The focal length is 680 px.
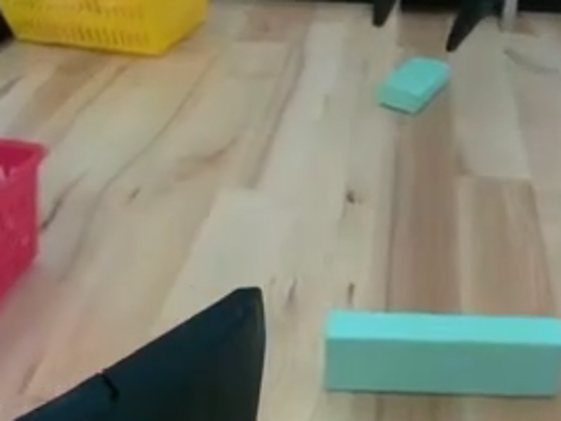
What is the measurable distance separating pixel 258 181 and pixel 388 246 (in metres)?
0.09

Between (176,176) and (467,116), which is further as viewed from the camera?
(467,116)

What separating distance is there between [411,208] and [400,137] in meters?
0.08

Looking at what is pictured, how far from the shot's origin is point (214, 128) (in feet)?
1.45

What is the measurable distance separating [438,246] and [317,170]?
9.4 centimetres

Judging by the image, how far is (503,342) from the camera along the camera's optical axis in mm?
243

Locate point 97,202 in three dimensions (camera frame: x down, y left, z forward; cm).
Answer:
(-0.5, 9.7, 38.0)

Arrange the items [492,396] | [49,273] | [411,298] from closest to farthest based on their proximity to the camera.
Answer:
[492,396] < [411,298] < [49,273]

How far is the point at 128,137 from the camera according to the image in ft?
1.44

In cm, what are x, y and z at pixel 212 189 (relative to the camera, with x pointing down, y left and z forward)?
(-1.2, 3.7, 38.7)

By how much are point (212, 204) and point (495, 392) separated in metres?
0.18

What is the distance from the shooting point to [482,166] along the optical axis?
39.4 centimetres

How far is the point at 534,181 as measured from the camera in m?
0.38

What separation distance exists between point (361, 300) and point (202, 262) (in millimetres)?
80

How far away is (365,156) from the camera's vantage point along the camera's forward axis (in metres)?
0.41

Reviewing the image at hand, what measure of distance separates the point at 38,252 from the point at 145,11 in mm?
240

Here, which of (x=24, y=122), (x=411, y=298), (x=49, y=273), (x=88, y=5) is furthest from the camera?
(x=88, y=5)

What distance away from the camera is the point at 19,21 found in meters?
0.56

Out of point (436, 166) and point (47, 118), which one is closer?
point (436, 166)

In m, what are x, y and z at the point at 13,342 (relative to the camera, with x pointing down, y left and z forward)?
(0.055, 0.110, 0.298)

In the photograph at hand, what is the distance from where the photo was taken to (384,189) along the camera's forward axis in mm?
379

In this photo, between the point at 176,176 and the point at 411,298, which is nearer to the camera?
the point at 411,298

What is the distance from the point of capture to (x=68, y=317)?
0.31 meters
